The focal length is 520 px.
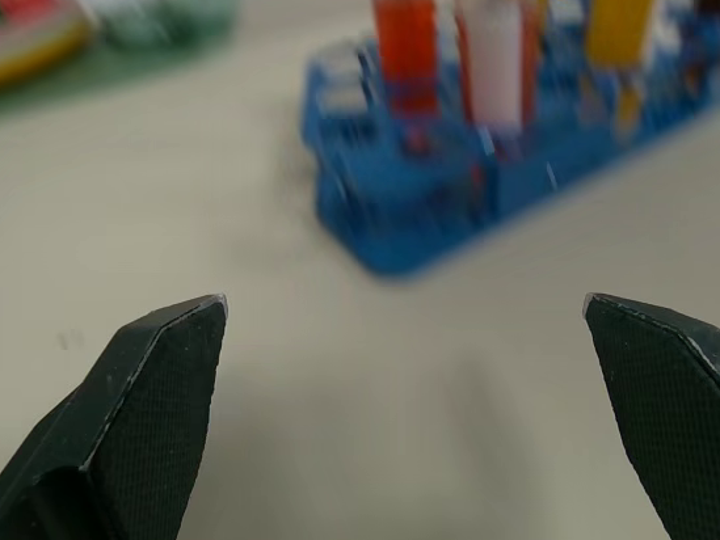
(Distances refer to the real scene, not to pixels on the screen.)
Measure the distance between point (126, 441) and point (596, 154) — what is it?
0.231 meters

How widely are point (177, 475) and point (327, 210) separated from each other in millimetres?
171

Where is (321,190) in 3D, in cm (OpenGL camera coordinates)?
(-1.7, 3.7, -24.1)

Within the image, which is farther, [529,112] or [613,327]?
[529,112]

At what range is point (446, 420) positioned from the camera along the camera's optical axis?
144 millimetres

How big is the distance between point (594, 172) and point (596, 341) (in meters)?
0.165

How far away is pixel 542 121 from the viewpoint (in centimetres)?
20.8

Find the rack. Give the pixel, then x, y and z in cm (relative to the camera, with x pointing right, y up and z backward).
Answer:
[463,212], at (4.3, 2.4, -21.8)

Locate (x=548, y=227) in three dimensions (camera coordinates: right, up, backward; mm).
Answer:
(80, 18, -219)

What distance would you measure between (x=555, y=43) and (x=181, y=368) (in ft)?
0.808

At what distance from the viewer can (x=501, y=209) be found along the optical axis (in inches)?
8.73

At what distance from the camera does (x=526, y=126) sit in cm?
20.7

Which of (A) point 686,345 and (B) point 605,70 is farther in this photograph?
(B) point 605,70

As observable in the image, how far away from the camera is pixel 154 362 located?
7.0 centimetres

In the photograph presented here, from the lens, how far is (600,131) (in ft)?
0.755

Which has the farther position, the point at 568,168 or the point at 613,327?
the point at 568,168

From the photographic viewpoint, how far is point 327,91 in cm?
25.2

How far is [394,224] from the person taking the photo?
0.724 feet
